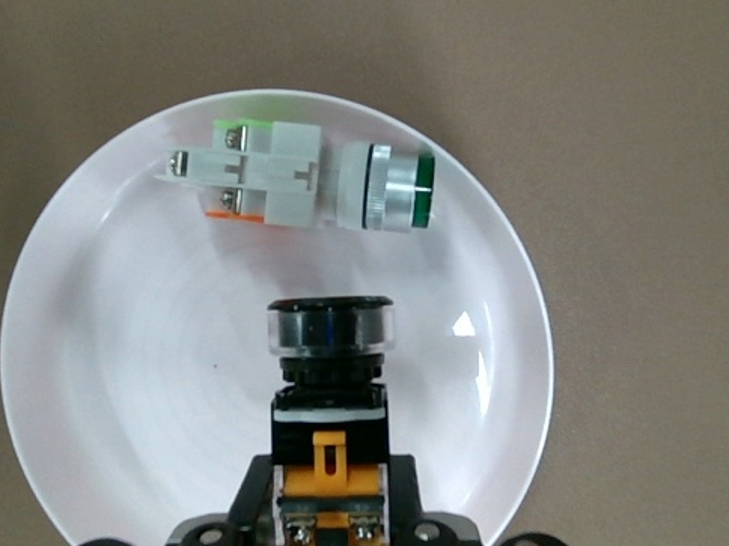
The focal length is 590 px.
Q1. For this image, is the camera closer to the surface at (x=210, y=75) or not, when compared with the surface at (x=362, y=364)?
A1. No

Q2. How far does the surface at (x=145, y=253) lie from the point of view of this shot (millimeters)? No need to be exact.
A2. 206 millimetres

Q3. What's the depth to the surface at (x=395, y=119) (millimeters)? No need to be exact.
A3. 184 millimetres

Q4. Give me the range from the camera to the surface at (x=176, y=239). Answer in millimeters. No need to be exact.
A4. 206 millimetres

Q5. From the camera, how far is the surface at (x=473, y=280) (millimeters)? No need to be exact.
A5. 197 millimetres

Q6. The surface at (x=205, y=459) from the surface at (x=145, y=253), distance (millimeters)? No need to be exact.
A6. 77 millimetres

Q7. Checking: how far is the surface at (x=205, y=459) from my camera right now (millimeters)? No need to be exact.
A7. 211 millimetres

